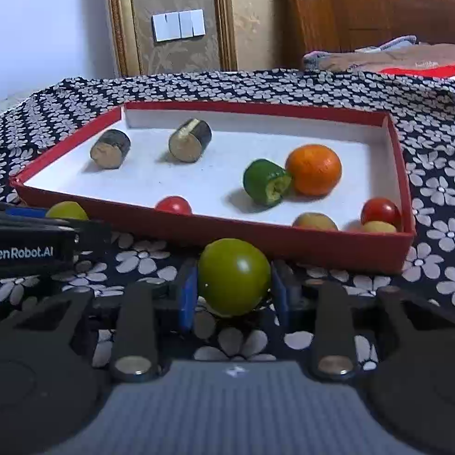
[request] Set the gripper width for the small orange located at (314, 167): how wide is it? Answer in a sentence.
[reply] It measures about 4.0 cm.
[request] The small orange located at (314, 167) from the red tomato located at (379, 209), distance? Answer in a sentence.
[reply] They're about 6.1 cm apart.
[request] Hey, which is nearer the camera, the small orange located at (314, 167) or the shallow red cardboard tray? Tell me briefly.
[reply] The small orange, I think.
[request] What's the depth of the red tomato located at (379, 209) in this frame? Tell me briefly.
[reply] 21.5 cm.
